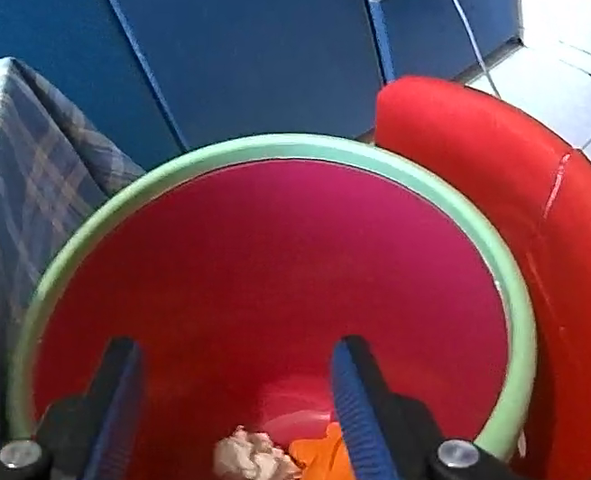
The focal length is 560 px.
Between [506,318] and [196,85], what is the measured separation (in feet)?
2.114

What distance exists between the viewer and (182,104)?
30.48 inches

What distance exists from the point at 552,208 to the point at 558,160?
1.00 inches

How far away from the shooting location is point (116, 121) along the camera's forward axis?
0.730 meters

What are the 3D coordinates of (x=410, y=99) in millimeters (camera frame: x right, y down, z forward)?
(75, -89, 342)

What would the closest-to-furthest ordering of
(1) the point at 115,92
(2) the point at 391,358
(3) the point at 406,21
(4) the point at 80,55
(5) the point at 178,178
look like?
(5) the point at 178,178
(2) the point at 391,358
(4) the point at 80,55
(1) the point at 115,92
(3) the point at 406,21

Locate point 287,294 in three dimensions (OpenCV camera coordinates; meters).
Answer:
(-0.005, 0.038, 0.387)

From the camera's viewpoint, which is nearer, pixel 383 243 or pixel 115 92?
pixel 383 243

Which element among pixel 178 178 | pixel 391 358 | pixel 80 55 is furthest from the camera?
pixel 80 55

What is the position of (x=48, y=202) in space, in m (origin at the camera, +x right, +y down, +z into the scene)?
(-0.169, -0.025, 0.352)

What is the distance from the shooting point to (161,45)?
0.706m

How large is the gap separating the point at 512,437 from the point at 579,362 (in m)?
0.093

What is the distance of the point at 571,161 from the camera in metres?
0.252

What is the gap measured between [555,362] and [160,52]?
2.087ft

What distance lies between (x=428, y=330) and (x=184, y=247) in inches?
6.32

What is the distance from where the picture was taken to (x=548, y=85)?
1.017 m

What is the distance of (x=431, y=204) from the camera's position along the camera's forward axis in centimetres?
28.5

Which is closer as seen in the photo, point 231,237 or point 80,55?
point 231,237

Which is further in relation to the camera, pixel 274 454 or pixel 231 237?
pixel 274 454

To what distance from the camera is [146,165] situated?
2.613ft

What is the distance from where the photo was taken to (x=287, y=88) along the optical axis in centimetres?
86.4

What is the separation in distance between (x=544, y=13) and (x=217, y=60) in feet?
2.369

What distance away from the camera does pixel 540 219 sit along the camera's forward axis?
0.276 metres
